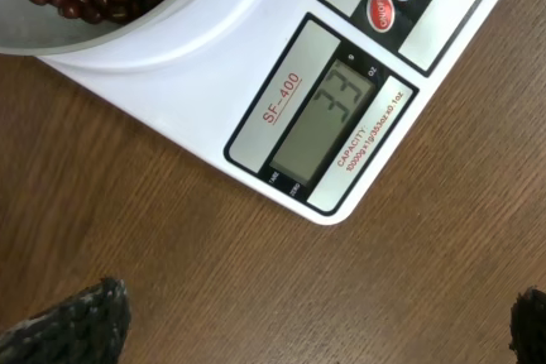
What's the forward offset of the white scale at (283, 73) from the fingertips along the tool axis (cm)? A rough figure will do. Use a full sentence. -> The white scale at (283, 73) lies ahead of the gripper tips, along the gripper axis, by 9 centimeters.
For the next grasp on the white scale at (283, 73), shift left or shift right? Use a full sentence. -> From the hand's current position, the white scale at (283, 73) is to the left.
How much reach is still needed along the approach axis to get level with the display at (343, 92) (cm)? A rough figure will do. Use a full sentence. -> Only counting the approach direction, the display at (343, 92) is forward of the fingertip plane by 9 centimeters.
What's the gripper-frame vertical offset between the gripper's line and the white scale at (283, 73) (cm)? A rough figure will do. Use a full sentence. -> The TCP, moving up or down in the tool frame to center on the white scale at (283, 73), needs to go 3 centimeters up.
